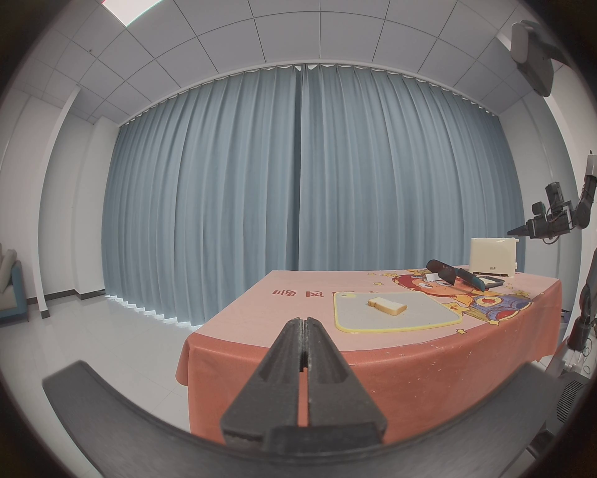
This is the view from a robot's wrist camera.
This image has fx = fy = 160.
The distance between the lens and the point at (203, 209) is 4.4 feet.
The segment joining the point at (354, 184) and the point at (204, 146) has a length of 4.9 feet.
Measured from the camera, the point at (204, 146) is 4.4 feet away.
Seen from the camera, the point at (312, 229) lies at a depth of 4.1 feet.
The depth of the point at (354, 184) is 4.0 feet.
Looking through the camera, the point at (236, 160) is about 4.3 feet away.
